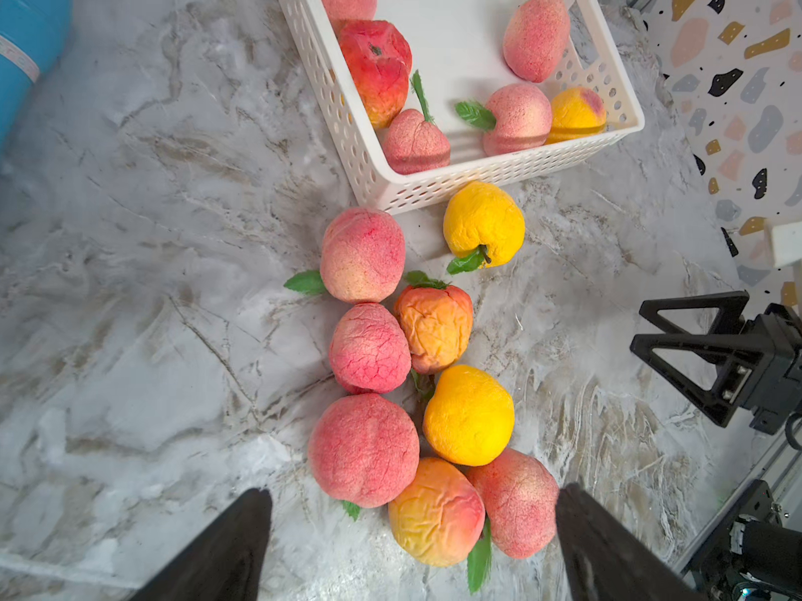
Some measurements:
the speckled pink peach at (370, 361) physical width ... 5cm
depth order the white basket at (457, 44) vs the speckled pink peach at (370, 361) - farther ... The white basket
